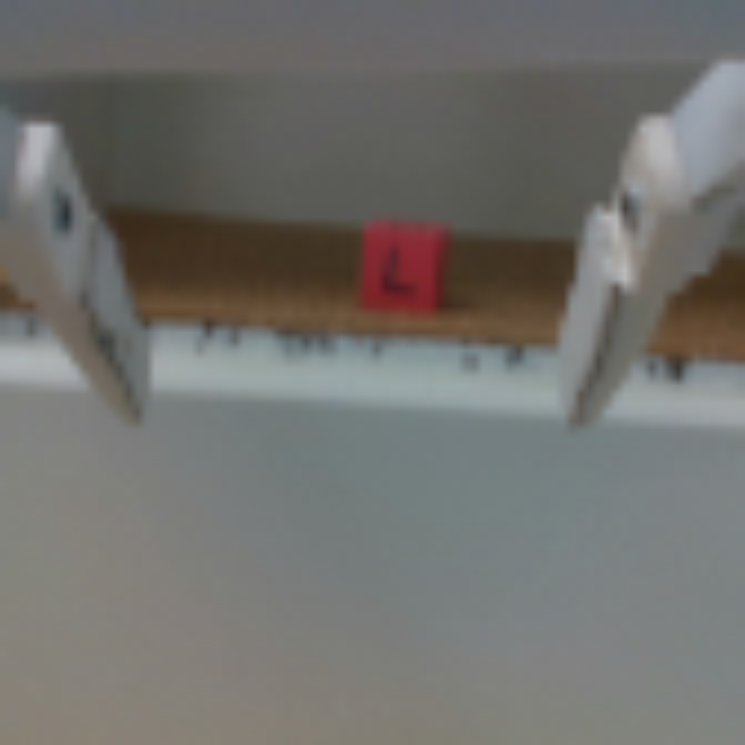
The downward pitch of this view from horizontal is 21 degrees.
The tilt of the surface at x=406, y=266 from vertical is 7 degrees.
